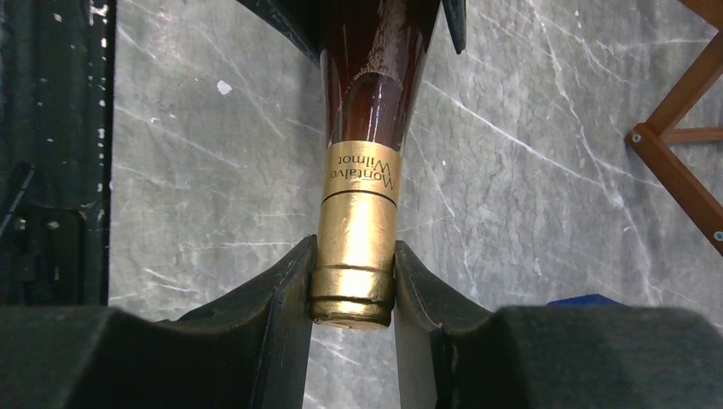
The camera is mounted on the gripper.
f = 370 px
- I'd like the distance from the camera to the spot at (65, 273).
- 255 mm.
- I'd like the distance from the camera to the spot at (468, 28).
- 304 mm.
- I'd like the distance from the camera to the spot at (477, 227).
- 325 mm.
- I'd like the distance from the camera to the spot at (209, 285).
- 283 mm.
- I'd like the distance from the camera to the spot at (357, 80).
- 141 mm.
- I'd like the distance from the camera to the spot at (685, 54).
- 351 mm.
